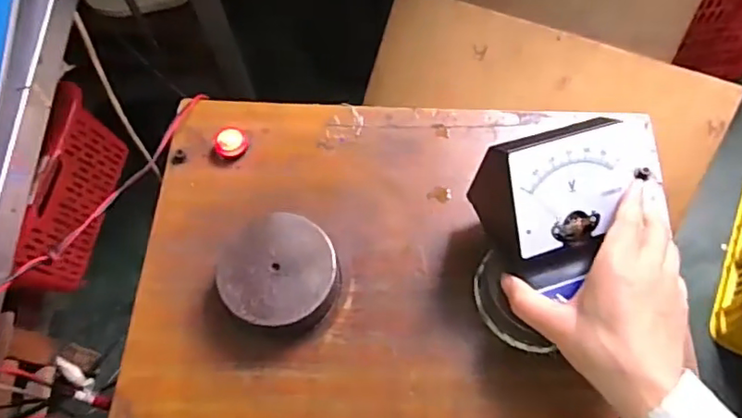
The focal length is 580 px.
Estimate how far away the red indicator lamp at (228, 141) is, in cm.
53.9
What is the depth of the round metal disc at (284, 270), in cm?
47.0
